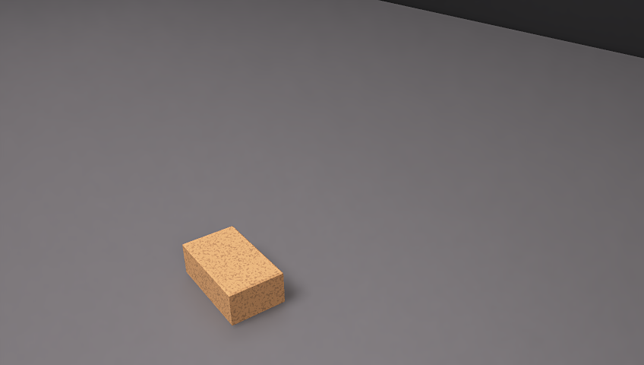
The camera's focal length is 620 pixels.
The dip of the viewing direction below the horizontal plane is 29°.
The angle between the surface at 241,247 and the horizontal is 0°.
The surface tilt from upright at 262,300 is 0°.
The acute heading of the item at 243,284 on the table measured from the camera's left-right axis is 55°.
